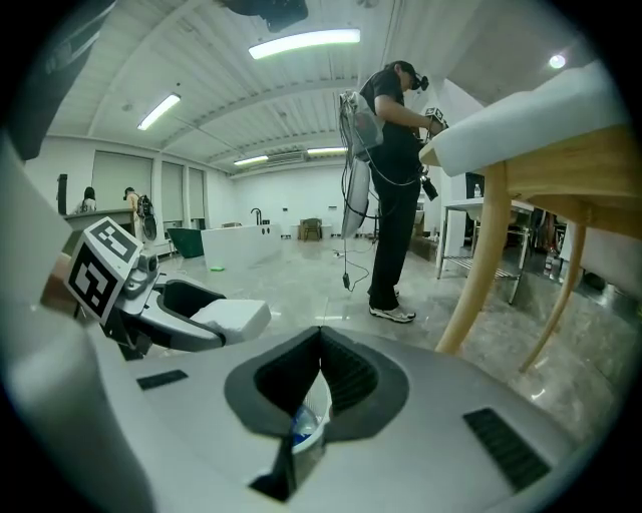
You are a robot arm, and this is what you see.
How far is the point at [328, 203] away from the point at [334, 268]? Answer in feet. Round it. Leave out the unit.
11
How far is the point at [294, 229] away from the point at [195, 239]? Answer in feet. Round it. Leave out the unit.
9
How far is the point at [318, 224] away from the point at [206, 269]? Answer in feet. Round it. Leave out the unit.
11
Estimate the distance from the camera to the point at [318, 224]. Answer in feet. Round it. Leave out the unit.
15
